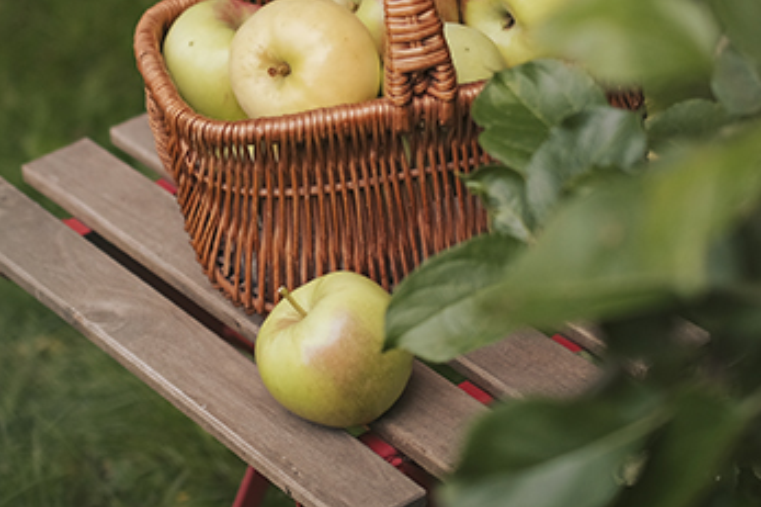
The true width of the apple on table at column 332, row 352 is 7.0 centimeters.
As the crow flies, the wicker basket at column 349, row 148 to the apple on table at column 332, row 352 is 11.7 centimeters.
